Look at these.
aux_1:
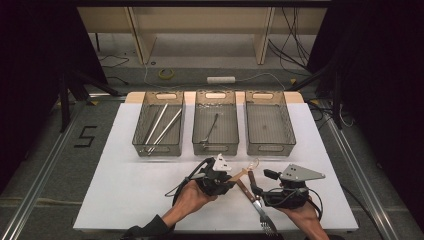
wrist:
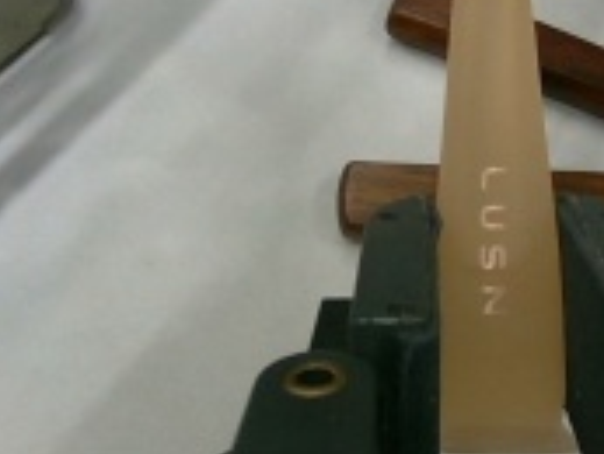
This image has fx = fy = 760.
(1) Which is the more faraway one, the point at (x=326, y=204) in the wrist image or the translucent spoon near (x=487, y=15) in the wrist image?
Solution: the point at (x=326, y=204) in the wrist image
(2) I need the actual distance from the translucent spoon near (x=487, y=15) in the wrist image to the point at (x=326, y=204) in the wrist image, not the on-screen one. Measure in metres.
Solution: ~0.078 metres
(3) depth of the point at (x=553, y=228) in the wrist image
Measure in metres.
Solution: ~0.084 metres
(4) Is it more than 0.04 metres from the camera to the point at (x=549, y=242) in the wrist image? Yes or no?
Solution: yes
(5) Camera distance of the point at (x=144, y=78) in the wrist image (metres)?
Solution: ~0.183 metres
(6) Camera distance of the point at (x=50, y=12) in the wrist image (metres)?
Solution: ~0.185 metres
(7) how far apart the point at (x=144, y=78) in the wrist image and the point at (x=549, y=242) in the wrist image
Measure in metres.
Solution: ~0.124 metres
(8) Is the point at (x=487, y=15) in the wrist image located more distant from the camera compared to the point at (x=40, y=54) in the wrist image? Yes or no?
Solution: no
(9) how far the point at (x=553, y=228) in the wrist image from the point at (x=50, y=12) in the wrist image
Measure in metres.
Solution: ~0.141 metres
